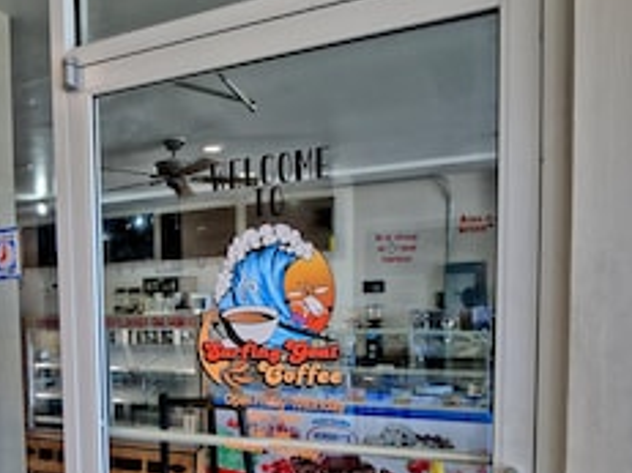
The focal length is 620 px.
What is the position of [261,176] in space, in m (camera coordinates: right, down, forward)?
(-0.18, -0.15, 1.77)

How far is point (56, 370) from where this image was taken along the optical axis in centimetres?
180

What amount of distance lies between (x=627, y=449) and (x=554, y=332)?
24 centimetres

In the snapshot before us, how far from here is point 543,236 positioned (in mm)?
1369

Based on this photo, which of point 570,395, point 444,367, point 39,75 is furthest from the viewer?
point 39,75

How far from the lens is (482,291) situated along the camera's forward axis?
4.78 feet

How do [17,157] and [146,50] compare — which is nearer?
[146,50]

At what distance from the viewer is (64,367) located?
1.56 meters

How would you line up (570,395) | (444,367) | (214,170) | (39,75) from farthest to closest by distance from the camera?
(39,75) → (214,170) → (444,367) → (570,395)

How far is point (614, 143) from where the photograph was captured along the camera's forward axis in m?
1.30

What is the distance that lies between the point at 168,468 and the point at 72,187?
4.62 feet

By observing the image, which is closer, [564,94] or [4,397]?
[564,94]

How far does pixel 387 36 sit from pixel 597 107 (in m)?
0.46

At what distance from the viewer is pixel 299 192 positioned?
1.75m

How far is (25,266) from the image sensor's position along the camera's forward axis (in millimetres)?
1857

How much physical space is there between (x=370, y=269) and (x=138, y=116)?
0.83m

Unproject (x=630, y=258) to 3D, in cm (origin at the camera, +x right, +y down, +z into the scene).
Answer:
(51, 6, 127)

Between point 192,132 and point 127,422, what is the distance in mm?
883

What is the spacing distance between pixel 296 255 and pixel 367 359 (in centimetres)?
31

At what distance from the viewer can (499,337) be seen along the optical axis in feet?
4.52

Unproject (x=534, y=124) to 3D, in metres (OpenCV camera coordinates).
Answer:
(0.38, -0.19, 1.40)

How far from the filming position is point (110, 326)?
164 cm

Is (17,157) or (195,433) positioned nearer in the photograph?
(195,433)
